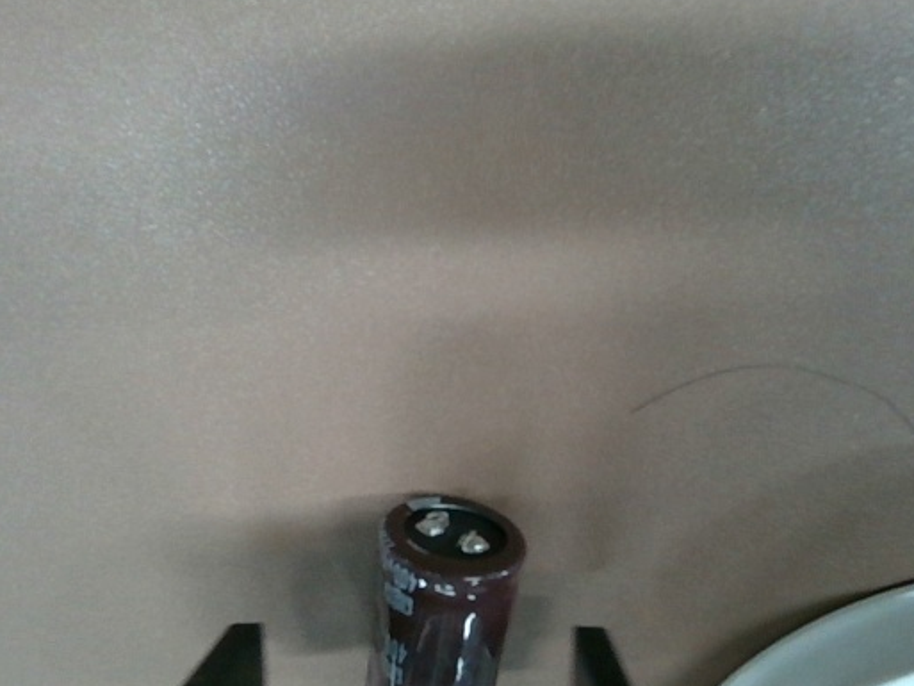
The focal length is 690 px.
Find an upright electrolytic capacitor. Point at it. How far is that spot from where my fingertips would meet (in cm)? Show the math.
Where the fingertips would meet: at (416, 676), depth ≈ 16.4 cm
Upright electrolytic capacitor: at (440, 649), depth ≈ 13.3 cm
Ahead = object depth - fingertip depth = 13.3 - 16.4 = -3.1 cm
Right of the fingertips ≈ 0.7 cm
Down from the fingertips ≈ -1.7 cm
Straight-line distance = √(ahead² + right² + down²) = √((-3.1)² + 0.7² + (-1.7)²) = 3.6 cm
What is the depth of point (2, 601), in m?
0.17
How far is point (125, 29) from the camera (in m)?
0.12
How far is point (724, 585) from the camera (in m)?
0.16
